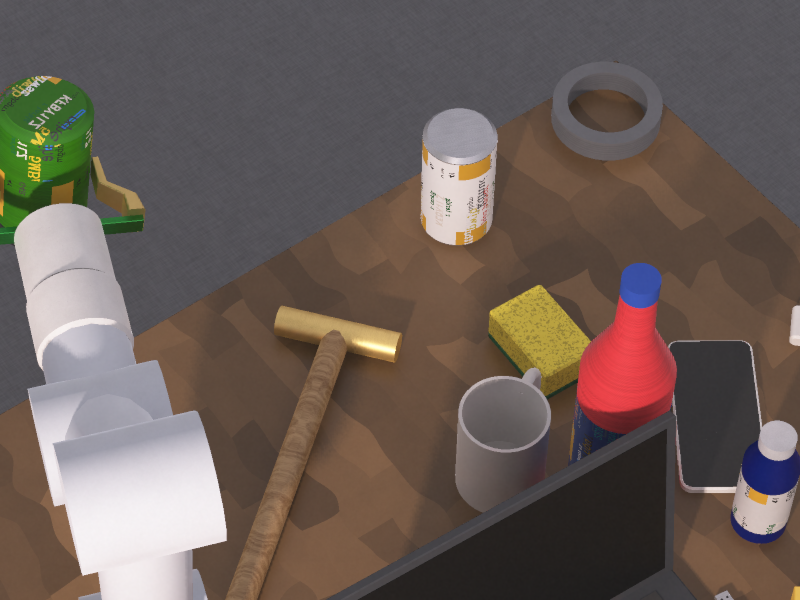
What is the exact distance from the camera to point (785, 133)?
3148 millimetres

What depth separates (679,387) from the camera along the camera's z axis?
6.792 ft

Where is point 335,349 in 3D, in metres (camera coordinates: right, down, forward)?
(-0.056, 0.043, 2.072)

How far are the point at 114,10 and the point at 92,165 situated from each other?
1.555 metres

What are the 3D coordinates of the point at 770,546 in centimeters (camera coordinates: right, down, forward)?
(30.9, 20.6, 198.3)

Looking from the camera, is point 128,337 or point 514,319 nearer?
point 128,337

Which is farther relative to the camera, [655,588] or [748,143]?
[748,143]

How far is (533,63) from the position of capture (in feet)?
10.564

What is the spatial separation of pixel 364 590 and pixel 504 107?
5.008 feet

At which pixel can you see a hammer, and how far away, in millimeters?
(303,428), 2020 millimeters

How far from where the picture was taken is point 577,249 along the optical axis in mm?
2172

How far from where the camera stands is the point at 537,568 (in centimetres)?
183.9

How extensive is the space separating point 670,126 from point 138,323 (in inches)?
36.28

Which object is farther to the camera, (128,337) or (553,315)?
(553,315)

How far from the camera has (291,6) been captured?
10.762 ft

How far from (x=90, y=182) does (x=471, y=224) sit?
1052 mm

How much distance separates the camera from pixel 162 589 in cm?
152.2

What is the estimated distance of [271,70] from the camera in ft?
10.525
